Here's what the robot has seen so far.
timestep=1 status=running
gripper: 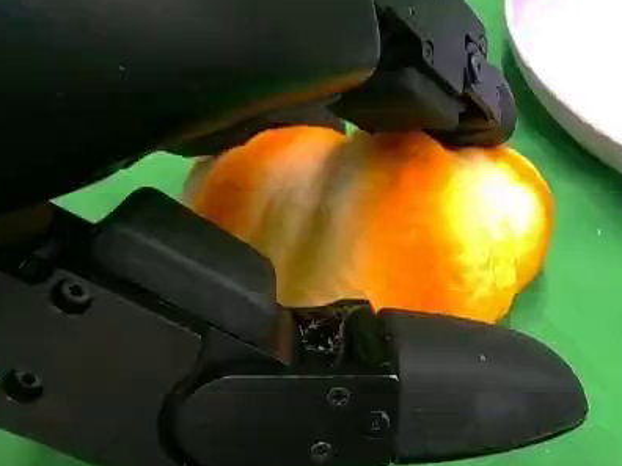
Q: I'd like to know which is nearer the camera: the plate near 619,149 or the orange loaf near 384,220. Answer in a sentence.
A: Of the plate near 619,149 and the orange loaf near 384,220, nearest the camera position is the orange loaf.
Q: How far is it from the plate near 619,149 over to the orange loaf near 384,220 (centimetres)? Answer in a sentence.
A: The distance of the plate near 619,149 from the orange loaf near 384,220 is about 9.7 cm.
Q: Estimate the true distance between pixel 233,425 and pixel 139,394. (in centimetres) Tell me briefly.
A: The distance separating pixel 233,425 and pixel 139,394 is roughly 1.3 cm.
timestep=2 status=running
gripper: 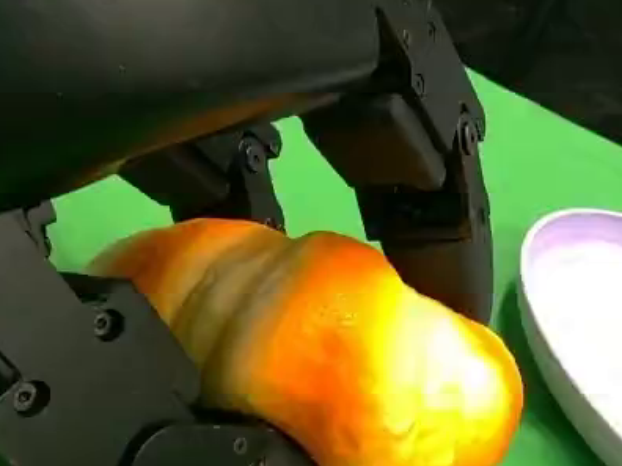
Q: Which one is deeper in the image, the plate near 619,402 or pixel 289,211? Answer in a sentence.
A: Seen from the camera, of pixel 289,211 and the plate near 619,402 the further one is pixel 289,211.
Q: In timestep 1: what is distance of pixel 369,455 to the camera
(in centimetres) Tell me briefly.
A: Pixel 369,455 appears at a camera distance of 8.8 cm.
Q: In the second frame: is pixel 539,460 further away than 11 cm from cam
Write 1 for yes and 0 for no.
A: 1
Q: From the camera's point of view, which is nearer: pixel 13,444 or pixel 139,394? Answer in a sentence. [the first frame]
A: Of pixel 13,444 and pixel 139,394, nearest the camera position is pixel 139,394.
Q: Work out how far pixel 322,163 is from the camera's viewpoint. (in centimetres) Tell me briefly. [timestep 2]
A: The scene depth at pixel 322,163 is 28.5 cm.
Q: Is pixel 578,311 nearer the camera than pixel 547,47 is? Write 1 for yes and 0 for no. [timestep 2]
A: 1
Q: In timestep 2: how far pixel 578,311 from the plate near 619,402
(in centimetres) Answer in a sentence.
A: The actual distance between pixel 578,311 and the plate near 619,402 is close to 4.8 cm.
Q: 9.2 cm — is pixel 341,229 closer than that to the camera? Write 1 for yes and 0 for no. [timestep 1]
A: 0
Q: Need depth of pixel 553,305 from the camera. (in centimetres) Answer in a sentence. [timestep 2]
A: The estimated depth of pixel 553,305 from the camera is 24.2 cm.
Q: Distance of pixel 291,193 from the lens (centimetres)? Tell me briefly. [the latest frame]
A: The camera sees pixel 291,193 at a depth of 25.6 cm.
